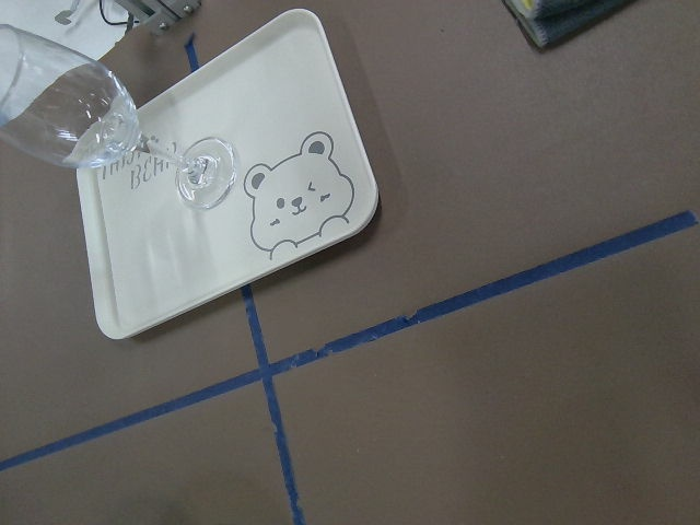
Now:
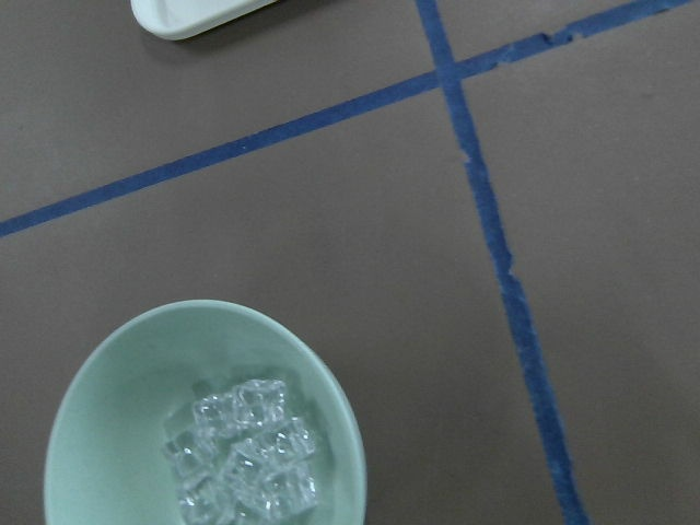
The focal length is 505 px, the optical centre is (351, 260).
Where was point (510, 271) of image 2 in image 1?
[297, 504]
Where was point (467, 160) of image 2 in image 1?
[275, 430]
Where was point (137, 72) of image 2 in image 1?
[106, 352]
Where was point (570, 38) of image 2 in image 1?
[326, 354]
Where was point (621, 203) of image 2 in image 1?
[351, 465]
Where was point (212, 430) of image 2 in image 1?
out of view
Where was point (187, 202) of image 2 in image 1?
[135, 444]
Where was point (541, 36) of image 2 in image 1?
[311, 351]
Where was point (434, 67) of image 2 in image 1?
[258, 366]
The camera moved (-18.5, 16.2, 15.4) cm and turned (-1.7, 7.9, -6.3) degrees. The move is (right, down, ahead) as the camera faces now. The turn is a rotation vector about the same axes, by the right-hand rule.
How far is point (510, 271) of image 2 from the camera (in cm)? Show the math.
Match in image 1: (297, 504)
Lens distortion: small
Corrected for the turn = (297, 504) rotated by (1.7, -7.9, 6.3) degrees = (200, 481)
Parallax in x = 200 − 510 = -310 px
Pixels from centre = 200 − 351 = -151 px
Depth = (focal length × move right − pixels from centre × move ahead) / parallax = (505 × (-18.5) − (-151) × 15.4) / (-310) = (-9342.5 − (-2325.4)) / (-310) = -7017.1 / (-310) = 22.6 cm
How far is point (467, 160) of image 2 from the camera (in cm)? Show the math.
Match in image 1: (275, 430)
Lens distortion: small
Corrected for the turn = (275, 430) rotated by (1.7, -7.9, 6.3) degrees = (185, 405)
Parallax in x = 185 − 467 = -282 px
Pixels from centre = 185 − 351 = -166 px
Depth = (focal length × move right − pixels from centre × move ahead) / parallax = (505 × (-18.5) − (-166) × 15.4) / (-282) = (-9342.5 − (-2556.4)) / (-282) = -6786.1 / (-282) = 24.1 cm
